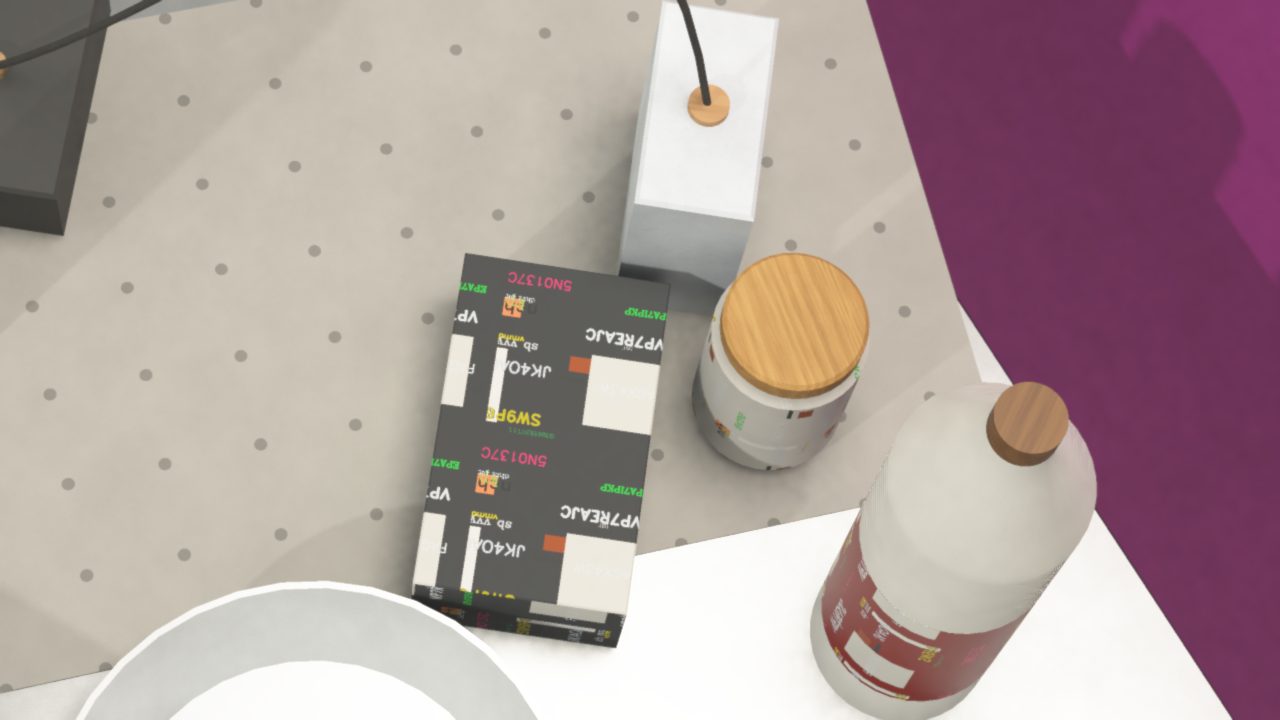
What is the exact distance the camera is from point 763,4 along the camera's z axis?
1.670 meters

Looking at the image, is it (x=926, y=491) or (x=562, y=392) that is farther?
(x=562, y=392)

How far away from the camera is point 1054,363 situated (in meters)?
2.074

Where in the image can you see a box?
(541, 450)

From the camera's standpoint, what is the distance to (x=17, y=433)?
1551 mm

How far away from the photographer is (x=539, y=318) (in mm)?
1533

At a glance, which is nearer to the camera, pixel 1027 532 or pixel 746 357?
pixel 1027 532

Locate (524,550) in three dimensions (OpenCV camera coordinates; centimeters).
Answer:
(-5.3, 8.8, 149.1)

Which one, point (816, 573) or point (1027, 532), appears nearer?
point (1027, 532)

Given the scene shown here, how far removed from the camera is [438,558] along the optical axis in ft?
4.876

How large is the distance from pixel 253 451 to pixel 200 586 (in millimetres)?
72

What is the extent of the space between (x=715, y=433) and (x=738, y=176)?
0.451ft

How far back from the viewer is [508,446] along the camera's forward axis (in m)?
1.509

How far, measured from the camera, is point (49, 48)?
151.5 cm

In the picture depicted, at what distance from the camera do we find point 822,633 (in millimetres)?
1519

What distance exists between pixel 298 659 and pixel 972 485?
0.381 m

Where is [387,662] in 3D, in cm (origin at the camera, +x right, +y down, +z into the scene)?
(-11.9, 14.3, 151.8)

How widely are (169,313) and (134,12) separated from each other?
18.1cm
